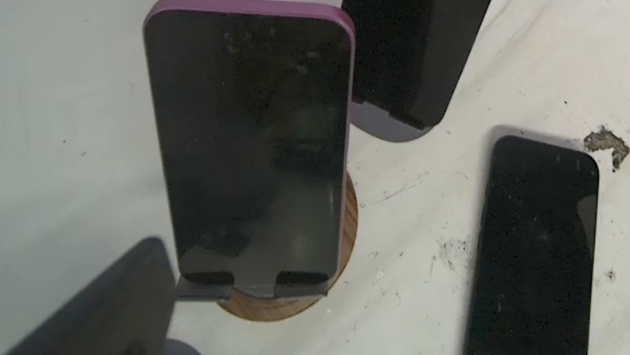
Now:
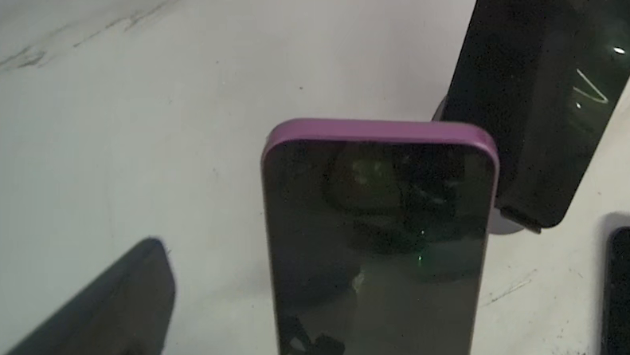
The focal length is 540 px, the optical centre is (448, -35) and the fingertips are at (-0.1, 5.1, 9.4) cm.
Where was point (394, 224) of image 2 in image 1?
[269, 96]
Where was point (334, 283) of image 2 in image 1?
[219, 152]
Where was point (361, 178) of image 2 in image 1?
[233, 47]
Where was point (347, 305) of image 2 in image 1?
[233, 174]
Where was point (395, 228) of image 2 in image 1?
[270, 100]
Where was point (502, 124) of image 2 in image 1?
[389, 33]
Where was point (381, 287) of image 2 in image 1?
[261, 155]
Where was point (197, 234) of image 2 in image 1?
[109, 140]
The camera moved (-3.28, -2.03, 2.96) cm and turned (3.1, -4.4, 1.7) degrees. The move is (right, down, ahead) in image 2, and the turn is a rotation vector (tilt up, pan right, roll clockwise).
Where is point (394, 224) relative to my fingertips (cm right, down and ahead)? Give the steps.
In image 1: (269, 96)
Lens distortion: small
Without the rotation = (269, 96) rotated by (-3.1, 4.4, -1.7) degrees = (316, 129)
Disparity in y = 129 − 224 = -95 px
Pixels from centre = 129 − (-35) = 164 px
Depth = (focal length × move down − pixels from centre × move ahead) ÷ disparity = (540 × (-2.03) − 164 × 2.96) ÷ (-95) = (-1096.2 − 485.44) ÷ (-95) = -1581.64 ÷ (-95) = 16.6 cm
Right of the camera ≈ -1.7 cm
Down from the camera ≈ 7.5 cm
Offset = (right, down, depth) − fingertips = (-1.7, 7.5, 16.6) − (-0.1, 5.1, 9.4) = (-1.6, 2.4, 7.2) cm
Between the fingers? no
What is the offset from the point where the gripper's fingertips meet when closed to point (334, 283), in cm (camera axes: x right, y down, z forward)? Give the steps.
In image 1: (219, 152)
Lens distortion: small
Without the rotation = (219, 152) rotated by (-3.1, 4.4, -1.7) degrees = (268, 186)
Disparity in y = 186 − 283 = -97 px
Pixels from centre = 186 − (-35) = 221 px
Depth = (focal length × move down − pixels from centre × move ahead) ÷ disparity = (540 × (-2.03) − 221 × 2.96) ÷ (-97) = (-1096.2 − 654.16) ÷ (-97) = -1750.36 ÷ (-97) = 18.0 cm
Right of the camera ≈ -3.8 cm
Down from the camera ≈ 9.9 cm
Offset = (right, down, depth) − fingertips = (-3.8, 9.9, 18.0) − (-0.1, 5.1, 9.4) = (-3.7, 4.8, 8.6) cm
Between the fingers? no
